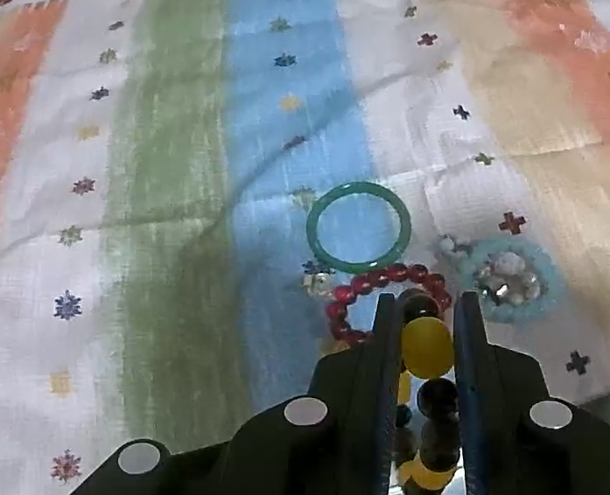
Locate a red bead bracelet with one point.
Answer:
[341,307]

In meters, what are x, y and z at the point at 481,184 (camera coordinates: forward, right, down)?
(0.391, 0.134, -0.048)

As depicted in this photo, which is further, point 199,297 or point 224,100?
point 224,100

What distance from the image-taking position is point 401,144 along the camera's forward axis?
0.421 m

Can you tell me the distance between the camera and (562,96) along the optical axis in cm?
44.0

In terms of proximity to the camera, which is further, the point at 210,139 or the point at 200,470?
the point at 210,139

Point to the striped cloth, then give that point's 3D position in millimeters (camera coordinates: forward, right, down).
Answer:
(66, 147), at (462, -227, -84)

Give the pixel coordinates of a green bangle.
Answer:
(360, 230)

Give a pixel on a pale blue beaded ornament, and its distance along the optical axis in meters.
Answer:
(508, 282), 0.345 meters

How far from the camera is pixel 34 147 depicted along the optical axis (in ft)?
1.535

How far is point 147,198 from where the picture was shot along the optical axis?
42.0cm

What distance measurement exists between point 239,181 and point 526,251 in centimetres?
22.4

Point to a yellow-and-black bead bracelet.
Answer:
[424, 346]

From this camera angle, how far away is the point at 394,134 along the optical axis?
0.428 metres

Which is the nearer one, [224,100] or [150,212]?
[150,212]

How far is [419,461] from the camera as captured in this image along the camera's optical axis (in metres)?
0.123

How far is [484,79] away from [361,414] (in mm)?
445

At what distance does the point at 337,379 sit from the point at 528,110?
41.2 cm

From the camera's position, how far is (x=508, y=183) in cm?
38.9

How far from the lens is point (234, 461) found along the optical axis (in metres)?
0.073

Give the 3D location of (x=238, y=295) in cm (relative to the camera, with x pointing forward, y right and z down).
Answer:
(36.7, -4.6, 3.3)

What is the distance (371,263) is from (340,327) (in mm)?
52
